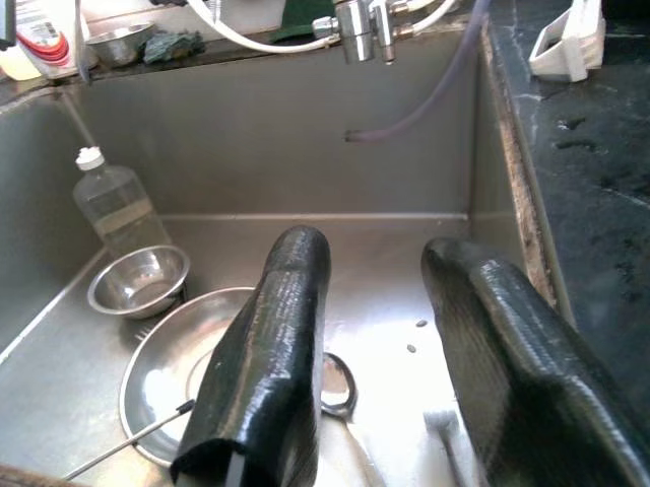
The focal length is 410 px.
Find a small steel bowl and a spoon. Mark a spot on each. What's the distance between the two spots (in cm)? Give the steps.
Small steel bowl: at (138, 286), depth ~ 47.5 cm
Spoon: at (339, 393), depth ~ 33.7 cm
Gap in the image plane ~ 24.2 cm
Depth gap = 47.5 - 33.7 = 13.8 cm
Distance = sqrt(gap in the image plane**2 + depth gap**2) = sqrt(24.2**2 + 13.8**2) = 27.9 cm
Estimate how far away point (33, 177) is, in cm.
49.0
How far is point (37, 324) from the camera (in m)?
0.486
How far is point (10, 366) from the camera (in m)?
0.444
